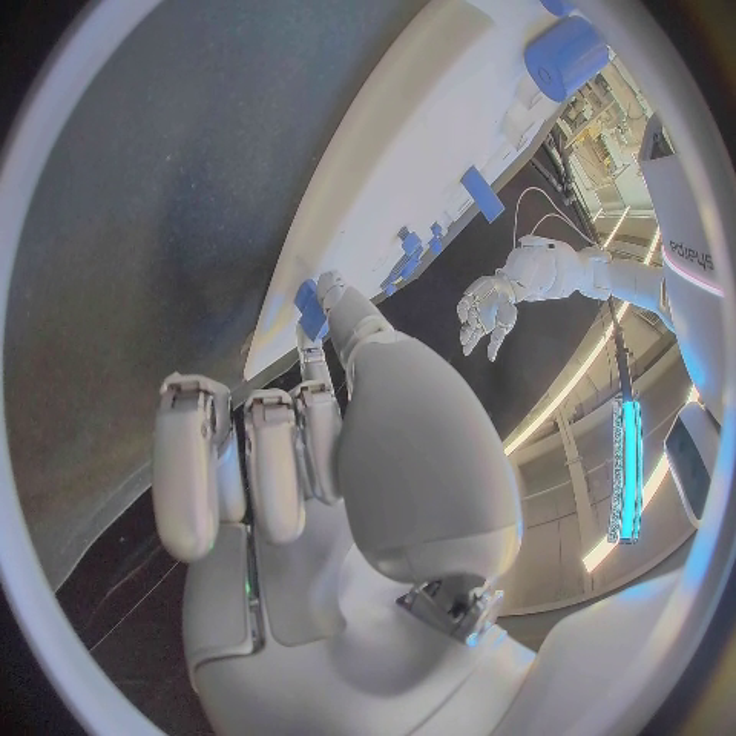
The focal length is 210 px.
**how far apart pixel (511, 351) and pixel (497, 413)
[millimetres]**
around 337 mm

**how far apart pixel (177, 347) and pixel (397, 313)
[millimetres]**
around 1084 mm

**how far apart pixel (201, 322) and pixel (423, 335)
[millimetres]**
around 1112 mm

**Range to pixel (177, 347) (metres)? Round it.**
around 0.07 m

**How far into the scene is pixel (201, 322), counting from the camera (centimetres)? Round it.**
around 8 cm

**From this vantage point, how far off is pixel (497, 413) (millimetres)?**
around 1187 mm

